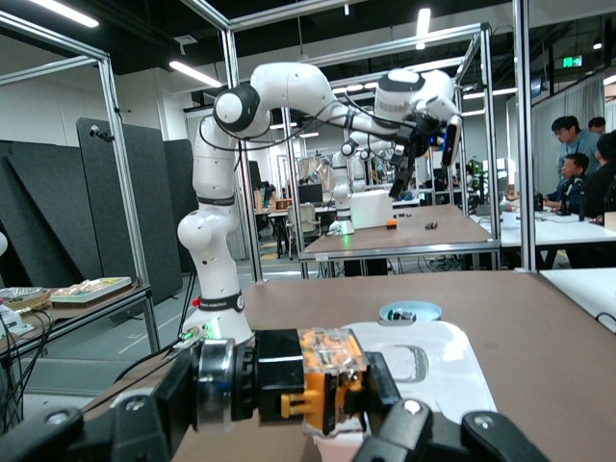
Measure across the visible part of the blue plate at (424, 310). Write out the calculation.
Actual size ≈ 18.5 cm
Opposite edges: (379, 310), (441, 310)
Size in pixels = 441 - 379 = 62 px
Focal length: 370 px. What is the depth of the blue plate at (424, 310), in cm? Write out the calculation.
Depth = focal length * actual size / size in pixels = 370 * 18.5 / 62 = 110.4 cm
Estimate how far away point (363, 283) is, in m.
1.548
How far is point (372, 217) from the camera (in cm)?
307.1
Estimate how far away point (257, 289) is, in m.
1.639
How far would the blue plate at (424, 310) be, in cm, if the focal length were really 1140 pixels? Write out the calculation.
Depth = focal length * actual size / size in pixels = 1140 * 18.5 / 62 = 340.2 cm
